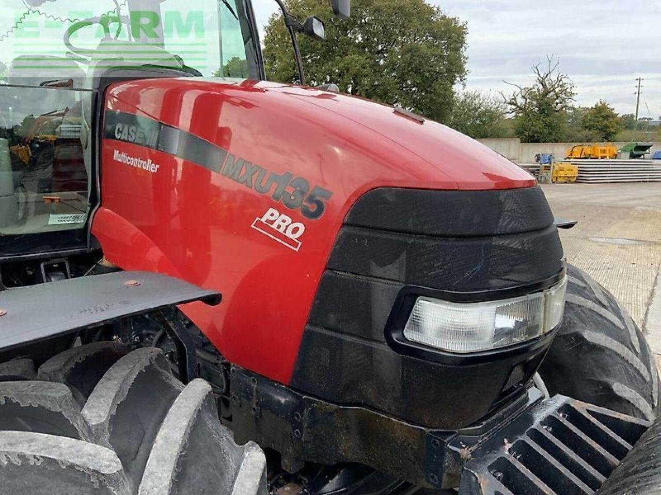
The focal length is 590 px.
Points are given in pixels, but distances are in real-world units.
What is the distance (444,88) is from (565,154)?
26.4 feet

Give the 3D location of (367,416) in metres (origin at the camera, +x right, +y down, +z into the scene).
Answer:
(0.10, 0.43, 1.51)

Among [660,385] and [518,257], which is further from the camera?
[660,385]

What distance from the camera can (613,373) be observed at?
220cm

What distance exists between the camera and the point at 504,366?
146 cm

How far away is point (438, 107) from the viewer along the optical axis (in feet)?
90.2

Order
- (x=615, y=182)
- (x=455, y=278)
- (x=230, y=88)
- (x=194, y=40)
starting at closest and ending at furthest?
(x=455, y=278)
(x=230, y=88)
(x=194, y=40)
(x=615, y=182)

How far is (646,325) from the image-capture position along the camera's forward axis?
505 cm

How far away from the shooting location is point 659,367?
160 inches

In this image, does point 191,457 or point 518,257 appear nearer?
point 191,457

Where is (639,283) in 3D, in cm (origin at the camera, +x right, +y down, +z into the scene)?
(335, 39, 643)

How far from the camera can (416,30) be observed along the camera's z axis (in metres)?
26.2

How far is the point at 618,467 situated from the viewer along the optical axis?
1481 millimetres

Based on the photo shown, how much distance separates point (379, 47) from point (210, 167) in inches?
1010

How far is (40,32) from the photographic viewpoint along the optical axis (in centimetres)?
191

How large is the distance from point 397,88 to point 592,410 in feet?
82.6

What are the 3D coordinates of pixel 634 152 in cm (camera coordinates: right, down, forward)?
(1456, -454, 2836)

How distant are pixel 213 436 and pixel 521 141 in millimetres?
40227

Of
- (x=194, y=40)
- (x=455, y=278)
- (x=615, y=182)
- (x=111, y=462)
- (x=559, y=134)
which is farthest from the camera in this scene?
(x=559, y=134)

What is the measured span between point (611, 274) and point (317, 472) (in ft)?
19.6

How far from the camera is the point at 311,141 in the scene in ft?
4.96

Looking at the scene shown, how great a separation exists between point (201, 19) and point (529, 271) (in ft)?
5.17

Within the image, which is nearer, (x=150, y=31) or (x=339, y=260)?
(x=339, y=260)
